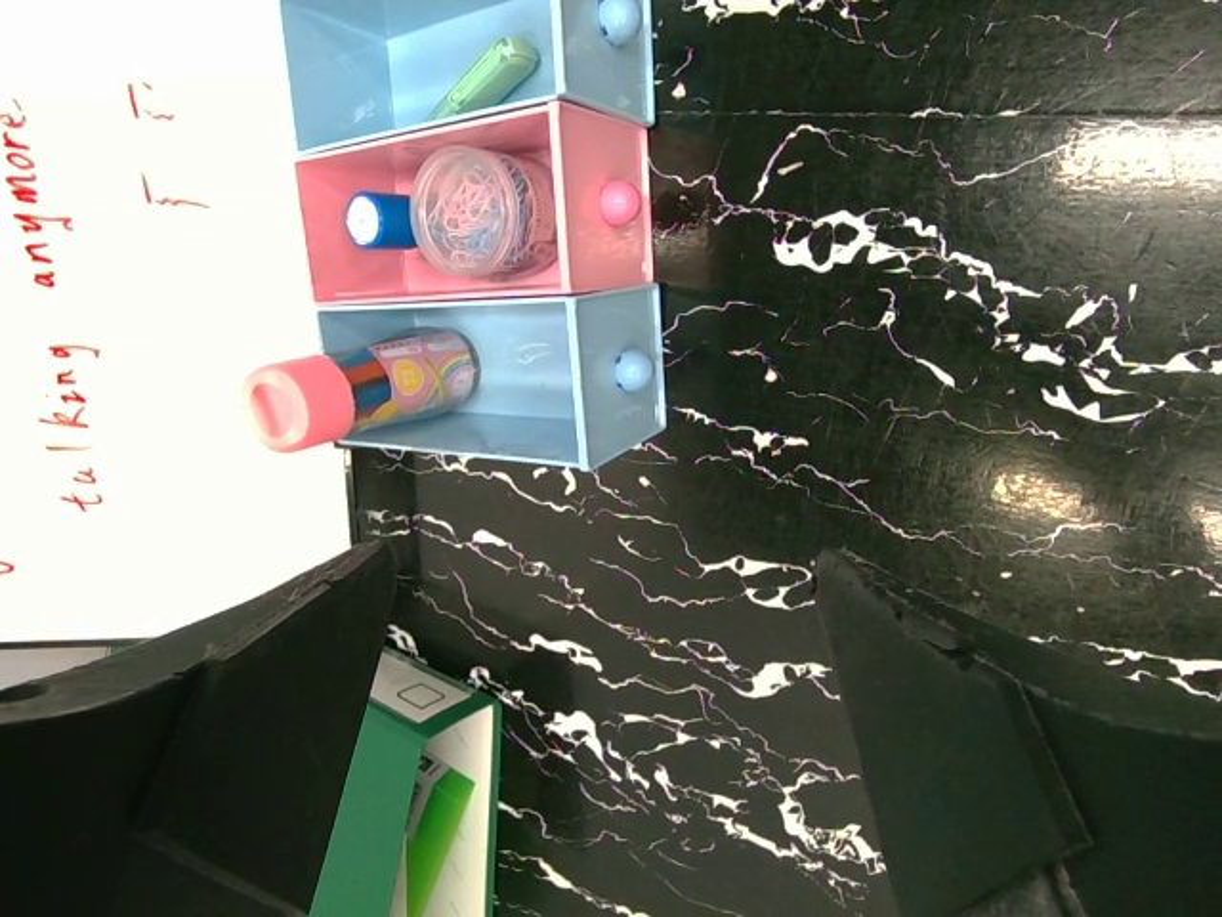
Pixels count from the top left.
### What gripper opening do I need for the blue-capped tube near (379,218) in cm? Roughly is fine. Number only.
3

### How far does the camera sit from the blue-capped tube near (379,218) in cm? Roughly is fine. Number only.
36

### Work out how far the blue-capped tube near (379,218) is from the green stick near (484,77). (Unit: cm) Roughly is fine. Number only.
8

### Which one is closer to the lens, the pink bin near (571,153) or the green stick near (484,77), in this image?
pink bin

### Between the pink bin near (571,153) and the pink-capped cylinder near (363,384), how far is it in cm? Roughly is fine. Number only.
15

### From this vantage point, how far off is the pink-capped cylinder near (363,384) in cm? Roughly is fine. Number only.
36

